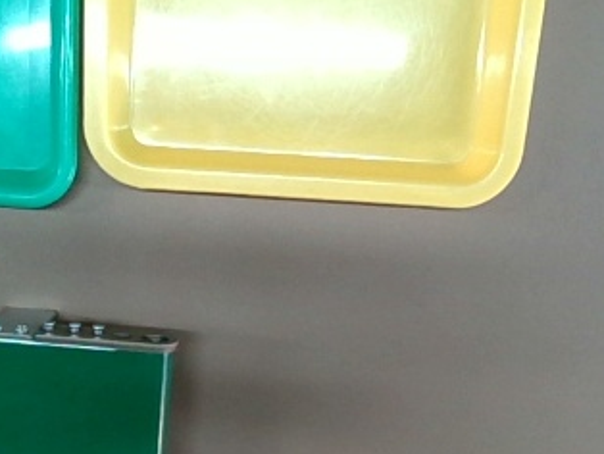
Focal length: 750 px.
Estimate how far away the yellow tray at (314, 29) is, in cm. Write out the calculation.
True size ≈ 26.4 cm
Edges: (85, 34), (537, 34)
Size in the image = 537 - 85 = 452 px
Depth = focal length * true size / size in the image = 750 * 26.4 / 452 = 43.8 cm
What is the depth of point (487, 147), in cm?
46.2
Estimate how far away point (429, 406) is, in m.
0.52
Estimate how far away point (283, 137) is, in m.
0.47
